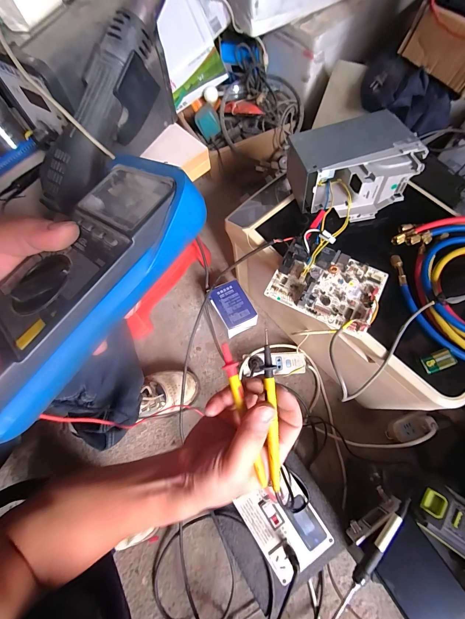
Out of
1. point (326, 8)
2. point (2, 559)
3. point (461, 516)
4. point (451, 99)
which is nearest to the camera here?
point (2, 559)

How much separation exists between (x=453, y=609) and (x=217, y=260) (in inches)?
32.49

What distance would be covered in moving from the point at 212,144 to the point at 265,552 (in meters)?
1.007

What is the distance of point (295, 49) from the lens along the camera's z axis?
0.769 meters

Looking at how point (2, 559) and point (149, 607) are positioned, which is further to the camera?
point (149, 607)

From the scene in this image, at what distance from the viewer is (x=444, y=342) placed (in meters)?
0.402

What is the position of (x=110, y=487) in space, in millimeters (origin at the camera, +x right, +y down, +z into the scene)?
(-124, 181, 281)

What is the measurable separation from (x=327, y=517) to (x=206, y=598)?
11.31 inches

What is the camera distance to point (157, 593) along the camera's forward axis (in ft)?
1.816

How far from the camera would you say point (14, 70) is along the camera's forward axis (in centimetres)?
25.8

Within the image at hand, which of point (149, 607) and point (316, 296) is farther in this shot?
point (149, 607)

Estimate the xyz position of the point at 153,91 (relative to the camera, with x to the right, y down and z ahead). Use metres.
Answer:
(-0.076, -0.210, 0.265)

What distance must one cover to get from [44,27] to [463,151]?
2.865 ft

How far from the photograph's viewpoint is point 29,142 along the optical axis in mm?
372

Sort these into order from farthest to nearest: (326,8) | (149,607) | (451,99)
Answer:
(326,8)
(451,99)
(149,607)

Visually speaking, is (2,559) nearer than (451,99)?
Yes

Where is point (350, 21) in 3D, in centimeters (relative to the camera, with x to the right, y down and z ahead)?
(31.6, -77.3, 74.0)

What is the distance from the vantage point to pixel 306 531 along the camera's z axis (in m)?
0.504

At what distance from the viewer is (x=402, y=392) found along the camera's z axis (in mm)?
433

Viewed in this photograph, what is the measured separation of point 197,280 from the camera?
2.640ft

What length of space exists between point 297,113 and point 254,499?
1030 mm

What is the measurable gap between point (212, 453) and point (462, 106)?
0.925 metres

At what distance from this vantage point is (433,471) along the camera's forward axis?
55.5 cm
